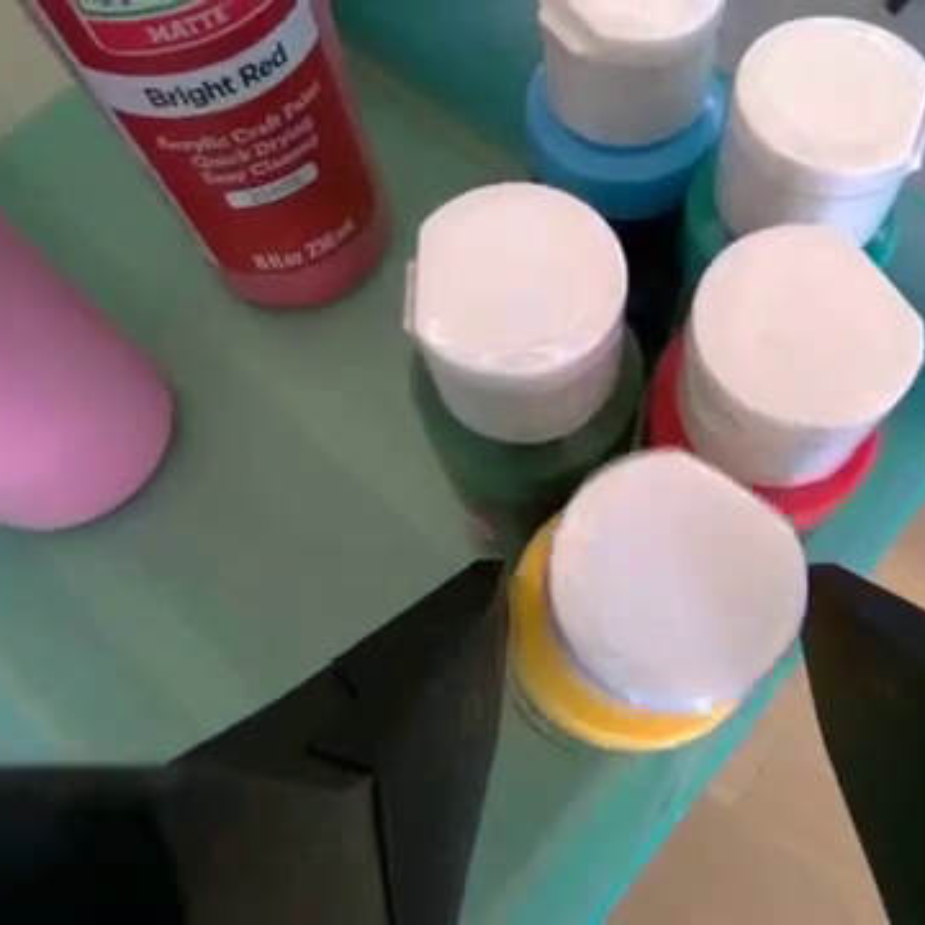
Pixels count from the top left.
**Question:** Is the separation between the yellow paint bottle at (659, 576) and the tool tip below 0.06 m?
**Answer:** Yes.

